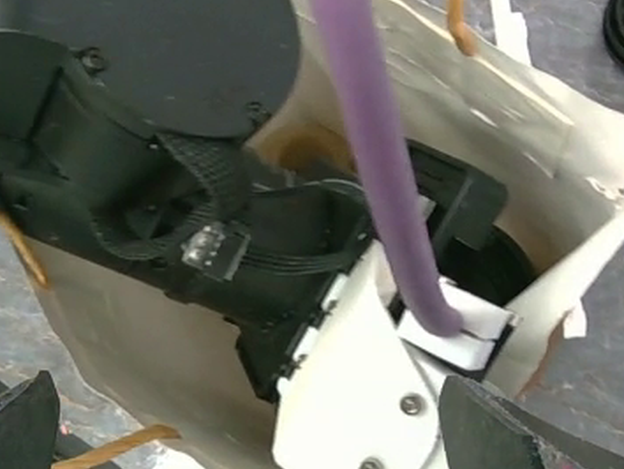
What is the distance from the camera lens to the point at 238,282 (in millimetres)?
221

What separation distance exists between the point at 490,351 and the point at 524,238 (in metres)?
0.118

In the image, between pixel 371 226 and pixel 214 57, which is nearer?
pixel 214 57

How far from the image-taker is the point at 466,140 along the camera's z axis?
280 millimetres

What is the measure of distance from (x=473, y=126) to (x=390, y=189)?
0.567 ft

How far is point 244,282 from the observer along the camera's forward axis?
221 millimetres

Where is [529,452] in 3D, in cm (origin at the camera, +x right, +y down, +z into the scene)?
(3.2, 3.3, 10.3)

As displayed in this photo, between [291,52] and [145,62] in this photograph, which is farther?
[291,52]

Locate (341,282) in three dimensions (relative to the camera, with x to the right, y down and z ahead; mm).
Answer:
(9, 16, 221)

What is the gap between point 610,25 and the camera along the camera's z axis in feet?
1.589

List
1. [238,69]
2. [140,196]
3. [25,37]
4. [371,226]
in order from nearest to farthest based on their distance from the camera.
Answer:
[25,37]
[238,69]
[140,196]
[371,226]

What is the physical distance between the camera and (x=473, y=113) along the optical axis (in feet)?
0.851

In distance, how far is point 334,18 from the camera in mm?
83

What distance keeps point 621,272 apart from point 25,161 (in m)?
0.386

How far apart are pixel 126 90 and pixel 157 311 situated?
170 mm

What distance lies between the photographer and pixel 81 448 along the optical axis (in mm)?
470

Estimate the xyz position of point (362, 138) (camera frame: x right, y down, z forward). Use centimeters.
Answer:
(0.7, -1.3, 9.6)

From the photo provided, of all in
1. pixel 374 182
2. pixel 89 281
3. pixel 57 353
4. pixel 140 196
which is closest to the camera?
pixel 374 182

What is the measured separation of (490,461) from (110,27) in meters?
0.109

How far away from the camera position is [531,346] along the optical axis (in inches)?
7.49

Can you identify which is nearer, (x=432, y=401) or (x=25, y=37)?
(x=25, y=37)

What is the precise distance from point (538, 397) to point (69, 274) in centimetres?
30.4

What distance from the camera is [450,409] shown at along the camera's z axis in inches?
5.70
